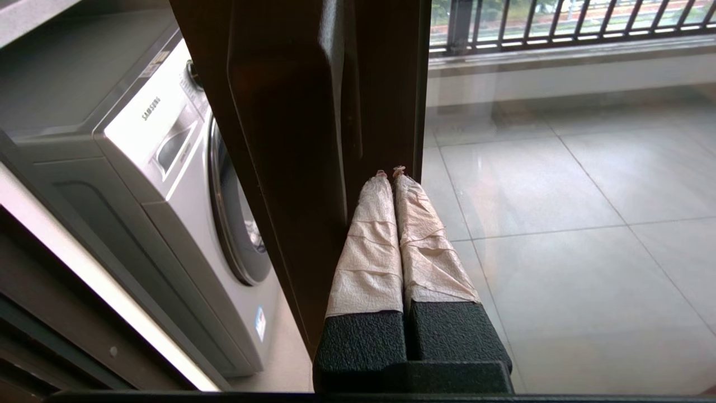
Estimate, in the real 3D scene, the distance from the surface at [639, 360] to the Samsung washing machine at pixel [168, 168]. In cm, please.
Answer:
122.5 centimeters.
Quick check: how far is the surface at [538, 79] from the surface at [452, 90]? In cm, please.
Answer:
38.2 centimeters.
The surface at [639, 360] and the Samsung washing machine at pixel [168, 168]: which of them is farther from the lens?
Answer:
The surface at [639, 360].
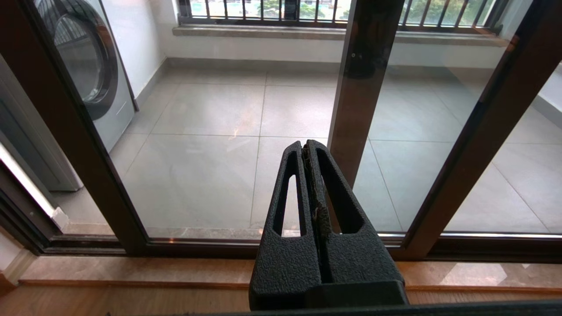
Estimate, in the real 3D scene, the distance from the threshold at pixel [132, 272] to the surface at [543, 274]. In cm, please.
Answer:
139.6 centimeters.
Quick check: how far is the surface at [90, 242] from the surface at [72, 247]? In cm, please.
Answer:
6.5 centimeters.
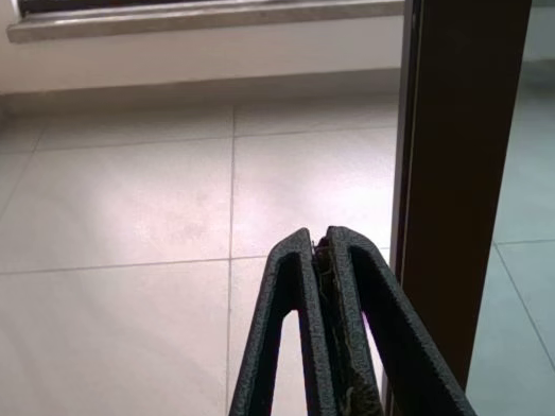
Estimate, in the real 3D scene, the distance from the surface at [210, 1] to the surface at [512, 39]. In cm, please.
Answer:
145.4 centimeters.
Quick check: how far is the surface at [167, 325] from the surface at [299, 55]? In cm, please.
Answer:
91.0 centimeters.
